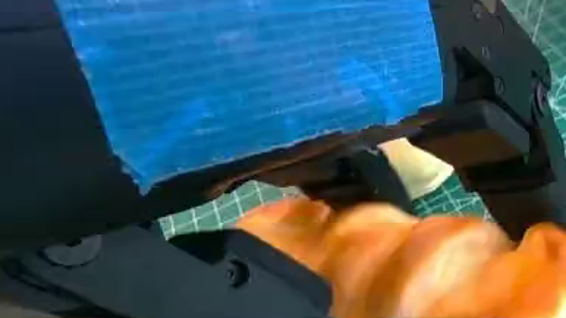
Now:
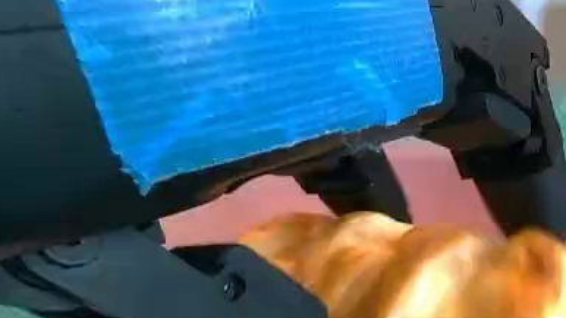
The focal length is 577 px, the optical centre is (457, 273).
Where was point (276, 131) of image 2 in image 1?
on the gripper
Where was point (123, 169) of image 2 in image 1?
on the gripper
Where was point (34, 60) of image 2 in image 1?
on the gripper
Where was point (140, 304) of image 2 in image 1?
on the gripper
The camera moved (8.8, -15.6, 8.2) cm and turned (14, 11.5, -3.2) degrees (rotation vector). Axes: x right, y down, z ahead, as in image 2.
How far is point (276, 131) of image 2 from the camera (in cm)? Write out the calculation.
Match in image 1: it moves with the camera, so can't triangulate
Estimated depth ≈ 6.4 cm
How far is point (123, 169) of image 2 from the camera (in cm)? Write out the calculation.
Match in image 1: it moves with the camera, so can't triangulate
Estimated depth ≈ 5.5 cm
